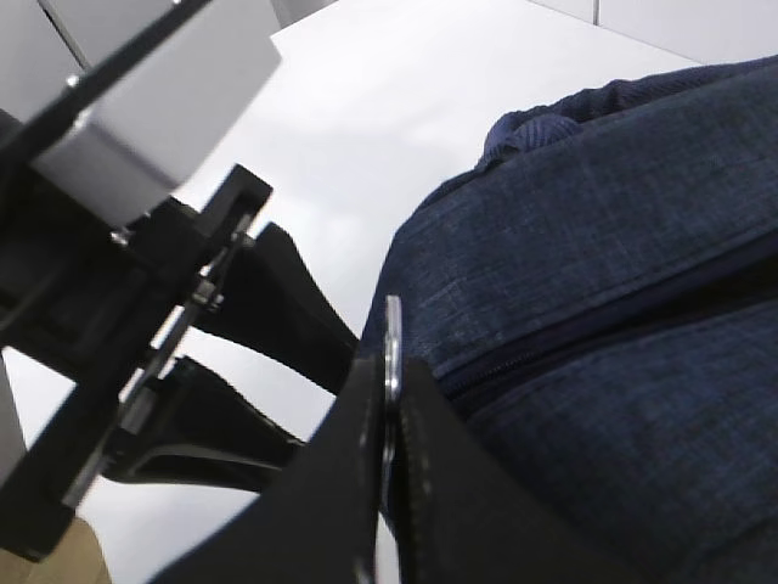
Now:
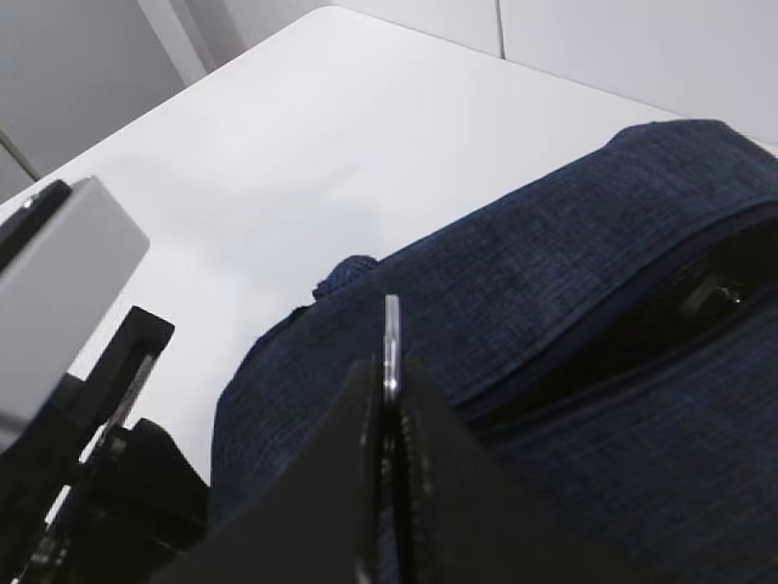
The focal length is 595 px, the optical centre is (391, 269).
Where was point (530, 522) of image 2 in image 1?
on the gripper
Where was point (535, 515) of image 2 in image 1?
on the gripper
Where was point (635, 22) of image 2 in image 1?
out of view
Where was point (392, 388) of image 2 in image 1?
on the gripper
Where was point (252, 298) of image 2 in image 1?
[342, 230]
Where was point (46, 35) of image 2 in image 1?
out of view
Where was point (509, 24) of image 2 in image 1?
out of view
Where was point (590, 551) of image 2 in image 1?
on the gripper
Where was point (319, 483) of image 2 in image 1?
on the gripper
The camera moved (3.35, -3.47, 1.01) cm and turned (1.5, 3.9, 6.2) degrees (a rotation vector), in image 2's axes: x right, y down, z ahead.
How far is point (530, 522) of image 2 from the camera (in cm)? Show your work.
Same point in image 1: it moves with the camera, so can't triangulate
Estimated depth ≈ 6.6 cm
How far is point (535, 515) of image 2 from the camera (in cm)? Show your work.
Same point in image 1: it moves with the camera, so can't triangulate
Estimated depth ≈ 6.8 cm
